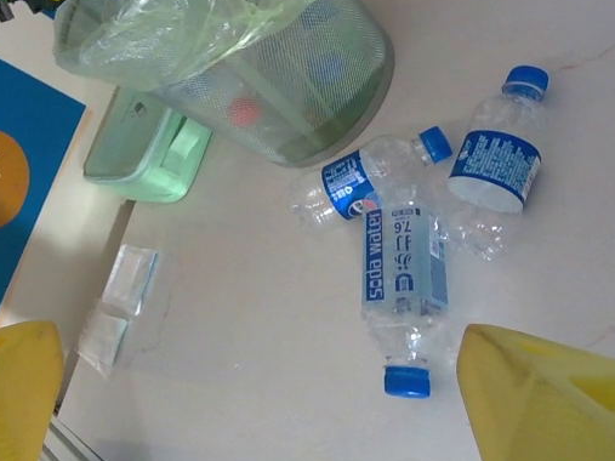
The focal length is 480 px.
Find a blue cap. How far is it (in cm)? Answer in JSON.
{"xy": [438, 146], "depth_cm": 41.4}
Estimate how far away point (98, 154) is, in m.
0.810
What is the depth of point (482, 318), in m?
0.356
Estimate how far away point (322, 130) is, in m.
0.507
